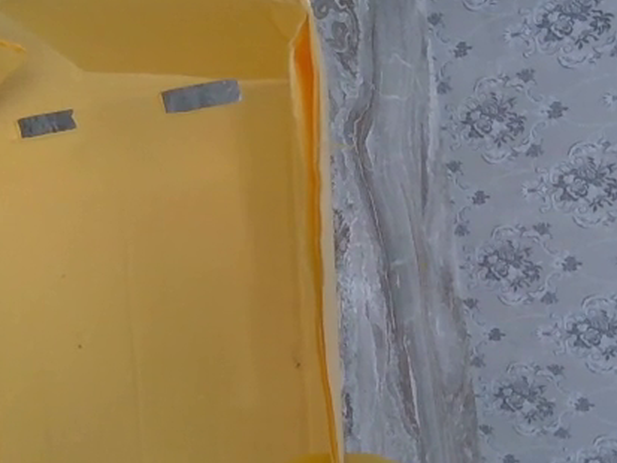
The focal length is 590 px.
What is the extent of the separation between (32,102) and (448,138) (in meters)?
0.395

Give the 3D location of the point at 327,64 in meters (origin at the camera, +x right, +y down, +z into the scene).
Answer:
(0.011, -0.089, 0.318)

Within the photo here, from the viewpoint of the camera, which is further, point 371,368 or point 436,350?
point 436,350

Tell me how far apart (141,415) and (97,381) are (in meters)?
0.011

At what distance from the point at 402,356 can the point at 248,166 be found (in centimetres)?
28.1

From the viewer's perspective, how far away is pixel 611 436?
44.2cm

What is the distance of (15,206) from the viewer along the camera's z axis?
118mm

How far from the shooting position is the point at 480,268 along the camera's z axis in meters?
0.477

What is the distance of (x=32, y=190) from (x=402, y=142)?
299 millimetres

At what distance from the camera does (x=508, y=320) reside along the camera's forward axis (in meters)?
0.470

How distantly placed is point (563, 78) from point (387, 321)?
8.79 inches

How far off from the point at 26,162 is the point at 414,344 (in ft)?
1.008

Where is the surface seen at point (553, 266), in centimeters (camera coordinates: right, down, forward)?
(19.1, 2.7, 44.4)

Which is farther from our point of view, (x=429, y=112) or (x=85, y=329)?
(x=429, y=112)

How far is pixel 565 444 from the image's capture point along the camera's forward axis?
1.519ft

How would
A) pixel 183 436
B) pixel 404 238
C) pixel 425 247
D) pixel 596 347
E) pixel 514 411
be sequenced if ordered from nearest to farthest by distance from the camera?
pixel 183 436 < pixel 404 238 < pixel 425 247 < pixel 596 347 < pixel 514 411

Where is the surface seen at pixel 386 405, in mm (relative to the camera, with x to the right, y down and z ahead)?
(47, 105, 346)

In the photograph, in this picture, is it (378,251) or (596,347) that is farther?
(596,347)

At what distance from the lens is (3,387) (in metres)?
0.119

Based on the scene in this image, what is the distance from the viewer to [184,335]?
0.112m

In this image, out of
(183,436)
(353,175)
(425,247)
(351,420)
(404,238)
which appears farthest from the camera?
(425,247)

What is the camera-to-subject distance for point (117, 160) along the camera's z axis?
0.116 metres

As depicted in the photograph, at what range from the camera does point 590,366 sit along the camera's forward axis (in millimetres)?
441
